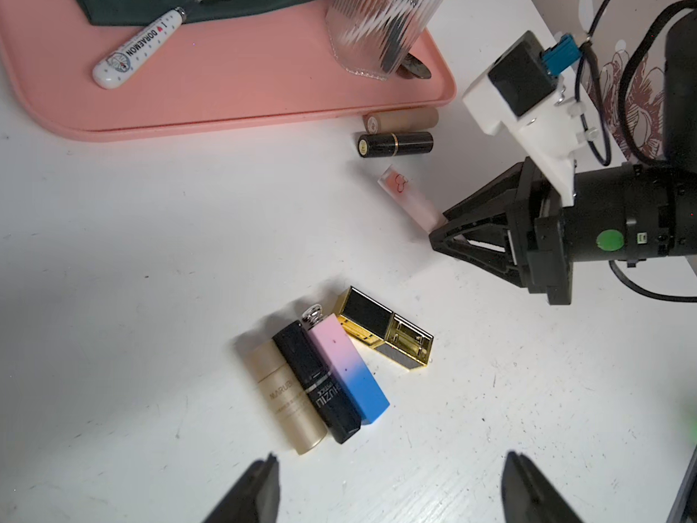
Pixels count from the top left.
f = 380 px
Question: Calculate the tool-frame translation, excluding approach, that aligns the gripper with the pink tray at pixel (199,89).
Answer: Left by 143 mm; up by 67 mm

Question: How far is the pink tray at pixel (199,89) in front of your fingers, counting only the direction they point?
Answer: 242 mm

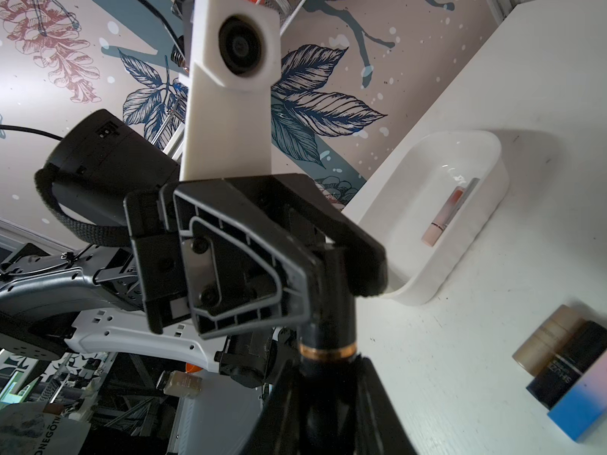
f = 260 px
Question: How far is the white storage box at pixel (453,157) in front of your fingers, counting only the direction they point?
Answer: 351 mm

